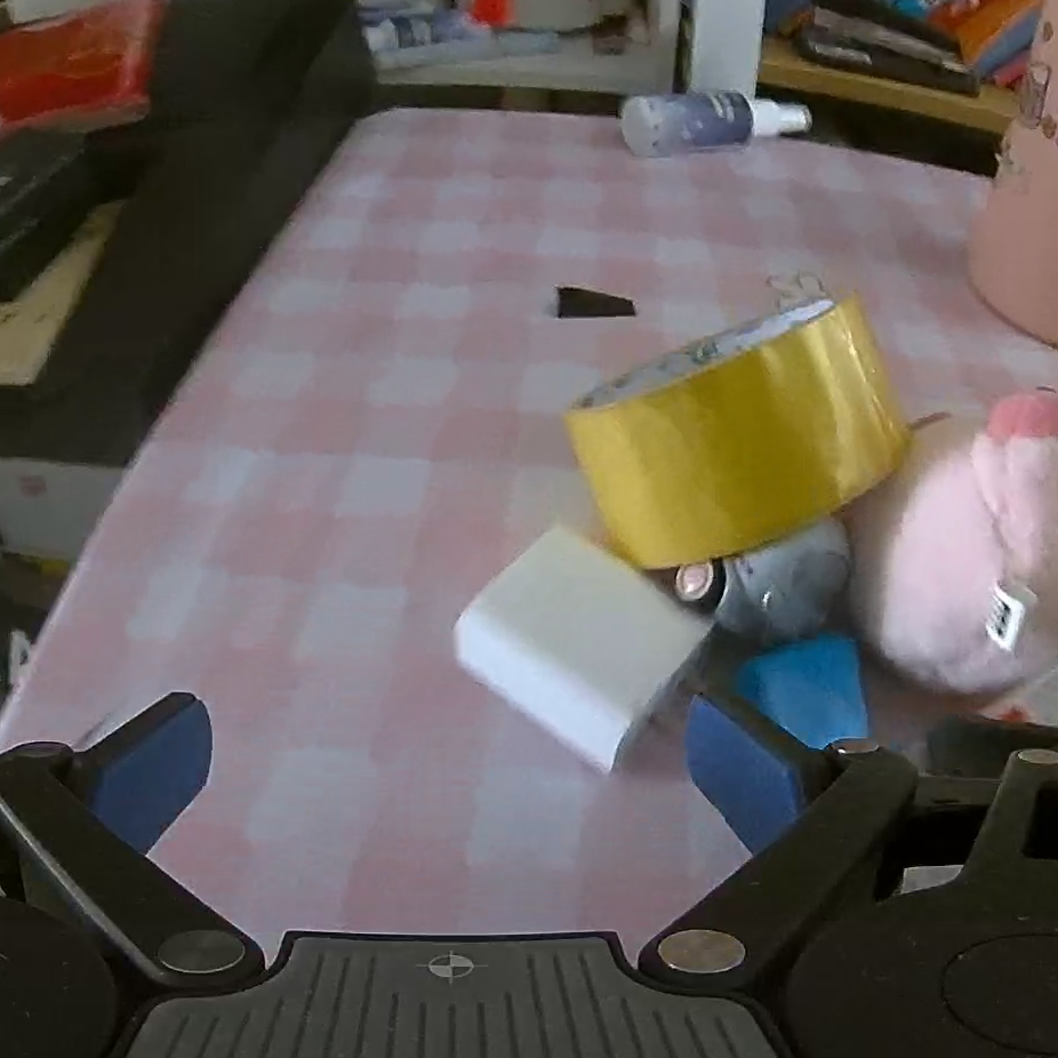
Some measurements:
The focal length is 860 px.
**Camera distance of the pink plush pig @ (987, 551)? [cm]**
Roughly 16.4 cm

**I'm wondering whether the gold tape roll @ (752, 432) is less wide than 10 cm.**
Yes

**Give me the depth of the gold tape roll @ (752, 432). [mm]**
Roughly 186 mm

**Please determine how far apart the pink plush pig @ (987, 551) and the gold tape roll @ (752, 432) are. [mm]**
Roughly 62 mm

